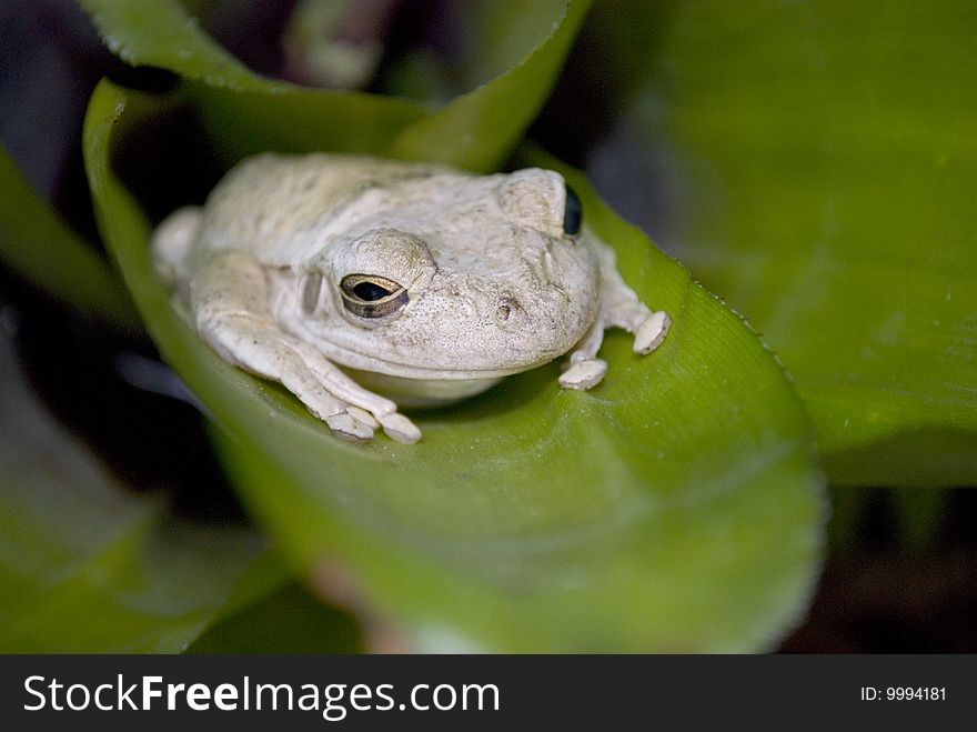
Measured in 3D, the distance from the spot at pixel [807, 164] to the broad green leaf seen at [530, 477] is 0.040 m.
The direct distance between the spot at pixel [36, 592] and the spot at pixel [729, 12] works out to 0.083 m.
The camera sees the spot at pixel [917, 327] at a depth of 0.116 m.
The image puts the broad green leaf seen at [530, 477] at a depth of 0.109 m.
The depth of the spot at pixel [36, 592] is 0.118 m.
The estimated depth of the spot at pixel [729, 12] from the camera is 0.123 m.
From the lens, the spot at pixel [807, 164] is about 0.122 m away.
